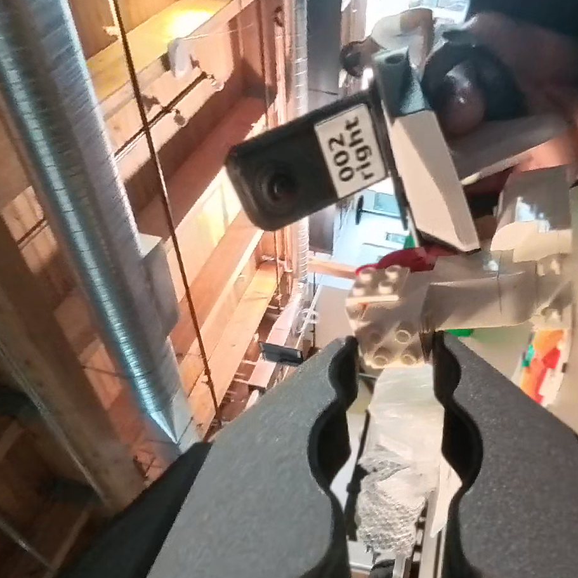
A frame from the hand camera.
[INFO] range delta pixel <391, 517> minus pixel <541, 348>: 40.9 centimeters
[INFO] pixel <508, 14> depth (from camera): 25.2 centimeters
[INFO] distance camera to pixel <561, 259>: 13.3 centimeters
[INFO] spatial distance pixel <508, 14> to pixel <391, 517>: 60.9 centimeters
